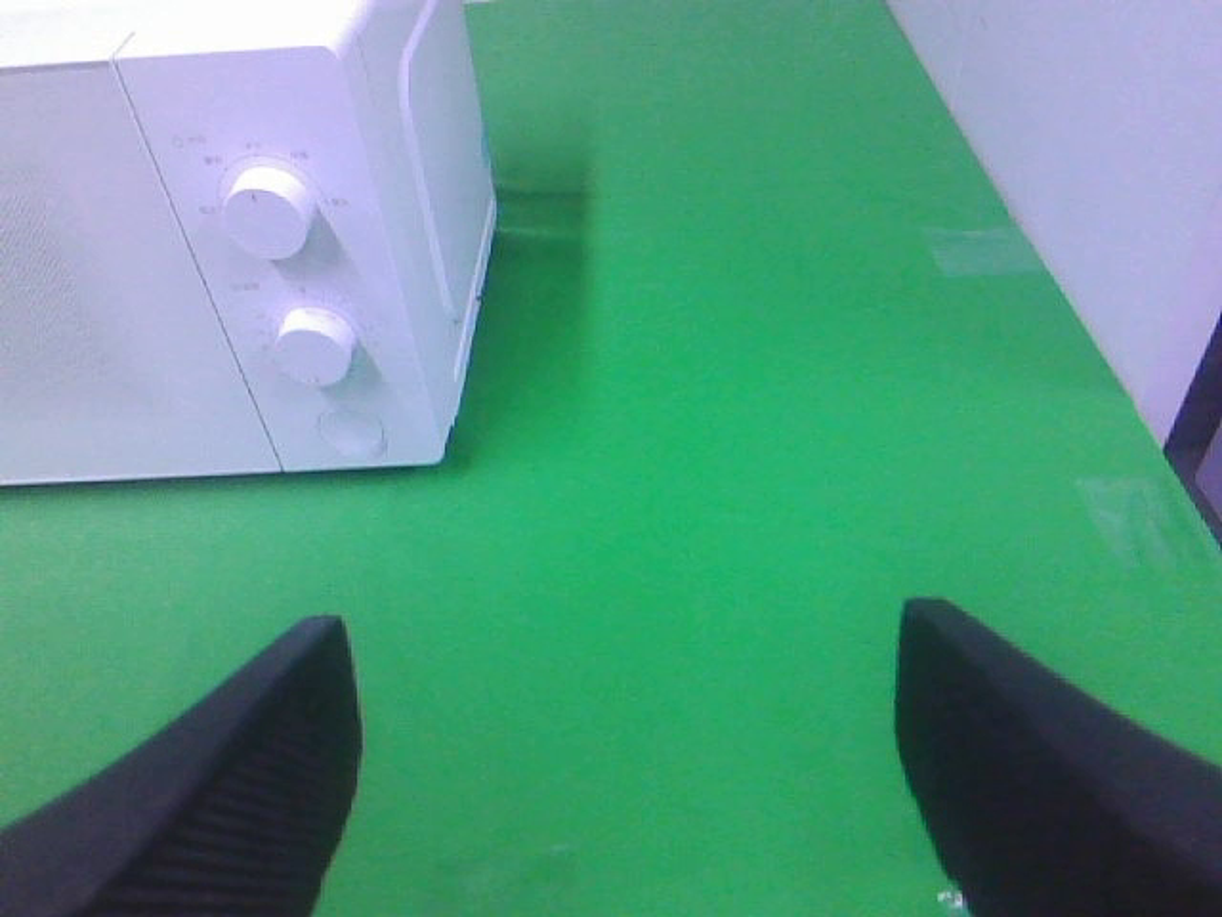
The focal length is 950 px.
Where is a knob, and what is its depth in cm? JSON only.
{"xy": [270, 209], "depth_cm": 41.0}
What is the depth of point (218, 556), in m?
0.510
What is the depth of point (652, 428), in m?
0.582
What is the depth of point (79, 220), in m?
0.434
